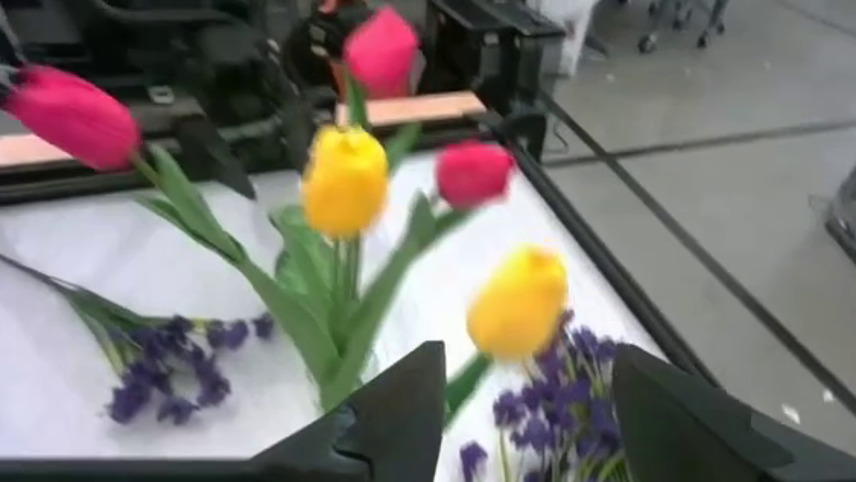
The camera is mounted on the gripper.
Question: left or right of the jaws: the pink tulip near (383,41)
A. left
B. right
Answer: A

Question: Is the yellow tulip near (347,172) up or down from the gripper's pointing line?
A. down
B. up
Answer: B

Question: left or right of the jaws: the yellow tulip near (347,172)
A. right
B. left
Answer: B

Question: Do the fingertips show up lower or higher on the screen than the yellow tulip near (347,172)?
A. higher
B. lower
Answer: B

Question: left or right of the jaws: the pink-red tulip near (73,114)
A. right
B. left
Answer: B

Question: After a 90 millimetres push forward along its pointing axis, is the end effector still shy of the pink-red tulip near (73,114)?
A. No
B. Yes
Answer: B

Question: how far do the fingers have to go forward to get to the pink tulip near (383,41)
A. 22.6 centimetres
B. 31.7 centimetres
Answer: A

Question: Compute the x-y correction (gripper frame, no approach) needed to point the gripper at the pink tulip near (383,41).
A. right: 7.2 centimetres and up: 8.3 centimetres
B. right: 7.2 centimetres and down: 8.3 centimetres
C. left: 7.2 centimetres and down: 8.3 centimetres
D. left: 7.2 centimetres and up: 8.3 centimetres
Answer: D

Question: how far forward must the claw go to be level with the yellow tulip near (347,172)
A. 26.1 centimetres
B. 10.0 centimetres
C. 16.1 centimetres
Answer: B

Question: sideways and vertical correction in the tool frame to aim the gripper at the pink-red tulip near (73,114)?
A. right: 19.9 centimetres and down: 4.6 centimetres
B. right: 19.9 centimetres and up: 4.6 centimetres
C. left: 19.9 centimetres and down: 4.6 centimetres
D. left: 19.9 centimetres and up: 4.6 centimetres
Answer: D

